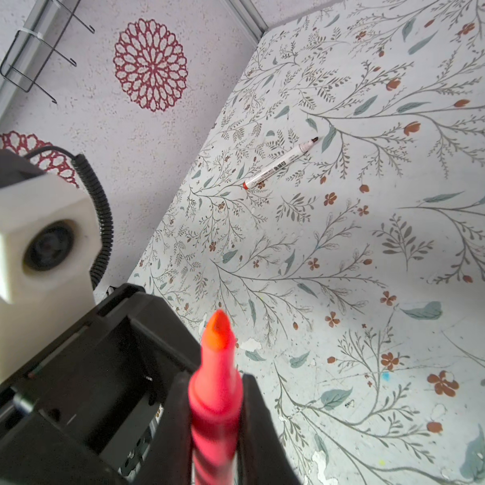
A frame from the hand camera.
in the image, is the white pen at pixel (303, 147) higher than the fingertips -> Yes.
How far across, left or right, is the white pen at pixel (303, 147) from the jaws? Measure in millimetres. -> It comes to 128 millimetres right.
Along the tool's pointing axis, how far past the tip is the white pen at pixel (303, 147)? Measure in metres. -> I'd say 0.331 metres.
